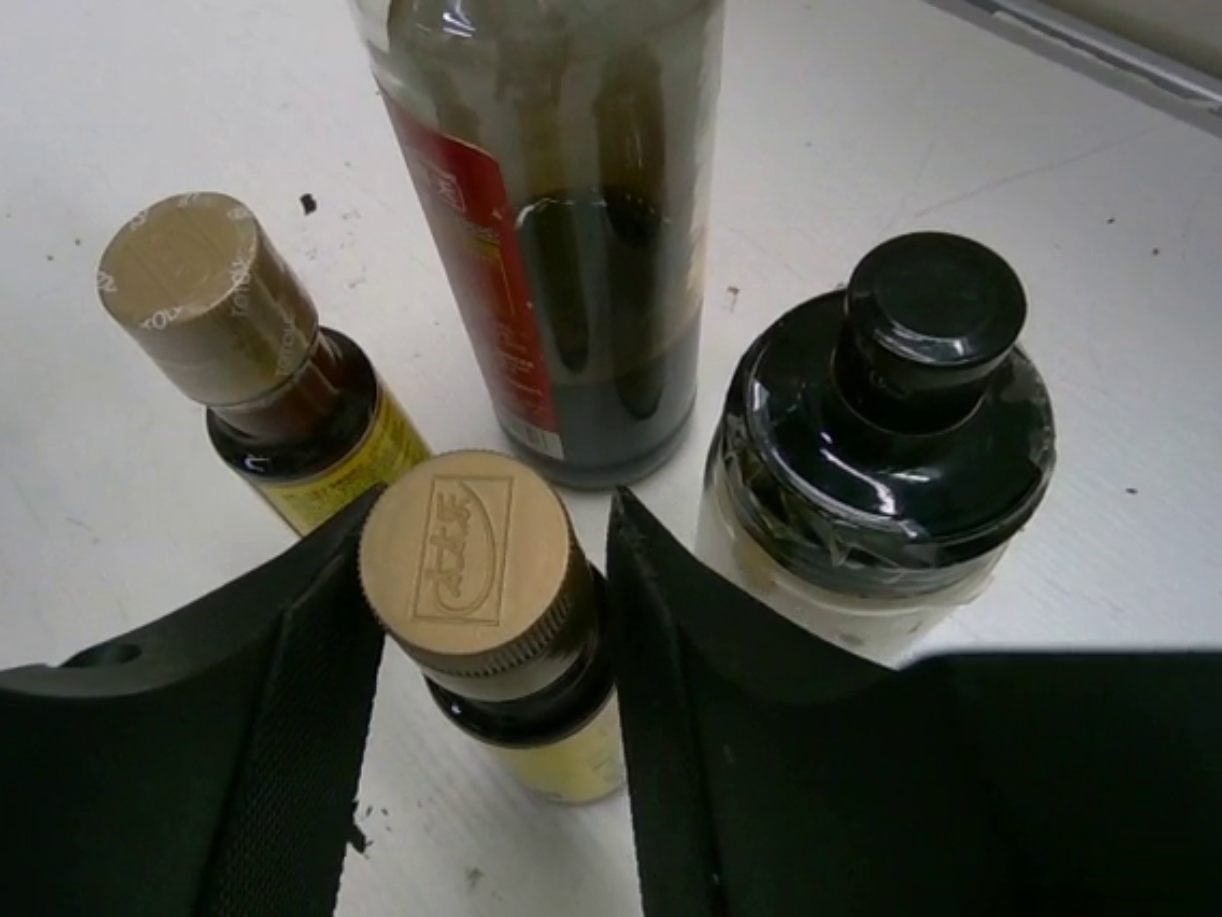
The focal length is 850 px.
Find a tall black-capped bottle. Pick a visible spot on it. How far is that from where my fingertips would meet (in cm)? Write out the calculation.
Where the fingertips would meet: at (498, 507), depth ~ 14.9 cm
Tall black-capped bottle: at (881, 463), depth ~ 14.1 cm
Ahead = object depth - fingertip depth = 14.1 - 14.9 = -0.8 cm
Right of the fingertips ~ 6.5 cm
Down from the fingertips ~ -0.8 cm
Total distance = sqrt(ahead**2 + right**2 + down**2) = sqrt((-0.8)**2 + 6.5**2 + (-0.8)**2) = 6.6 cm
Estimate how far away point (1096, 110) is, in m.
0.315
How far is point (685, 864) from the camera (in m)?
0.071
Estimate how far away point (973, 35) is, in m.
0.342
